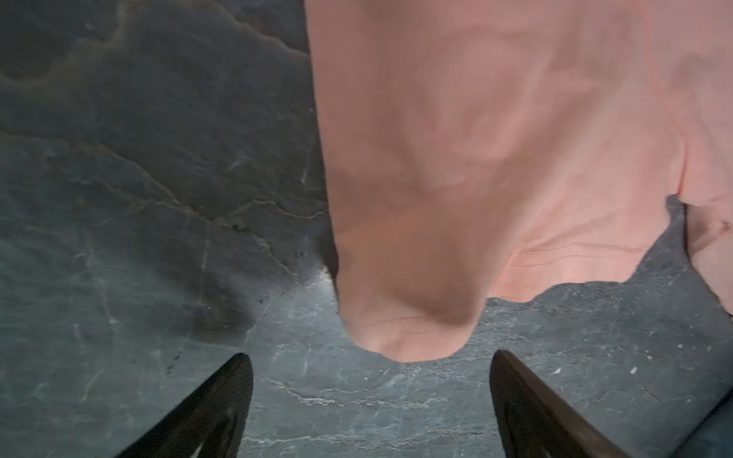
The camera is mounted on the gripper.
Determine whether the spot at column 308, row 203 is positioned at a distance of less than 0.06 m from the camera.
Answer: no
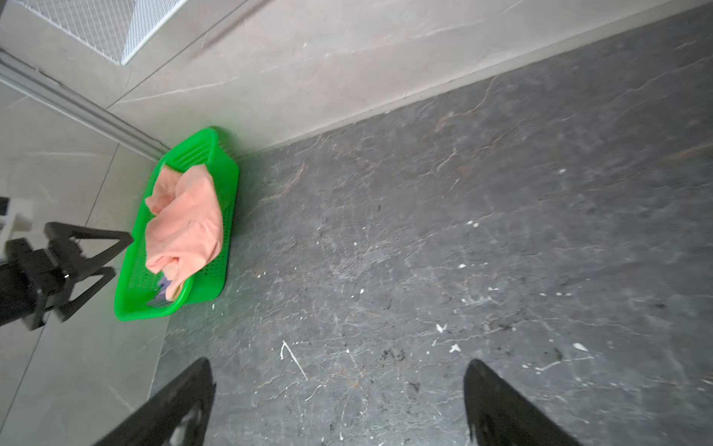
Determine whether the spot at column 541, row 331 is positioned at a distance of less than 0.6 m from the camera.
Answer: yes
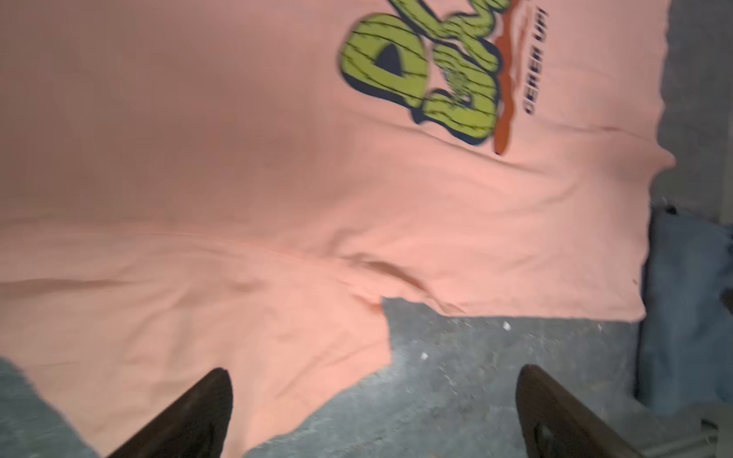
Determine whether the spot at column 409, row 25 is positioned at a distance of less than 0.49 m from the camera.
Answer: yes
